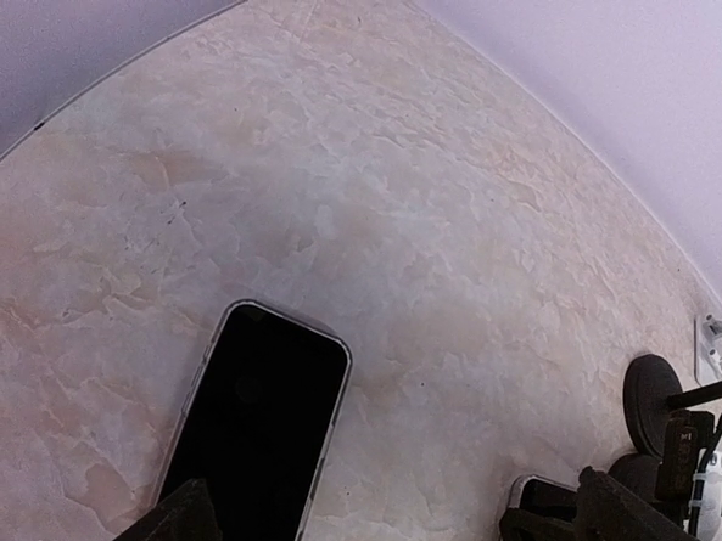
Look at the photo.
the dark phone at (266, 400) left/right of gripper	Left
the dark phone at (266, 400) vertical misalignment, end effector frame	Down: 5 cm
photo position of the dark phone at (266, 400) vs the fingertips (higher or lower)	Higher
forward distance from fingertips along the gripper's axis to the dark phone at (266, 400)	10 cm
